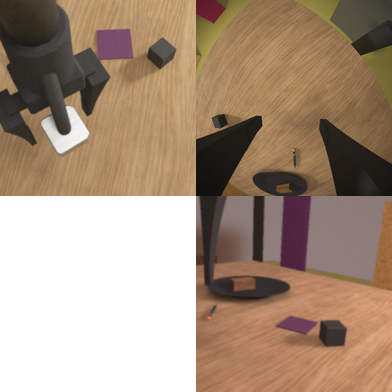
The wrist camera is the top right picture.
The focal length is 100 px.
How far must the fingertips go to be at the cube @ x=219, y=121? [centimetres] 23.5 centimetres
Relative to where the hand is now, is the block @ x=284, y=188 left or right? Left
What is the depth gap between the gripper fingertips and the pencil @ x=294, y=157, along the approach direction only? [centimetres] 10.3 centimetres
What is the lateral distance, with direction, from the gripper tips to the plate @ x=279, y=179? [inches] 2.3 inches to the left
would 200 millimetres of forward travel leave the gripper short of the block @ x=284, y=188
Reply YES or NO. NO
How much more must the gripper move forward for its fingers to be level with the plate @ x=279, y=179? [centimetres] 10.6 centimetres
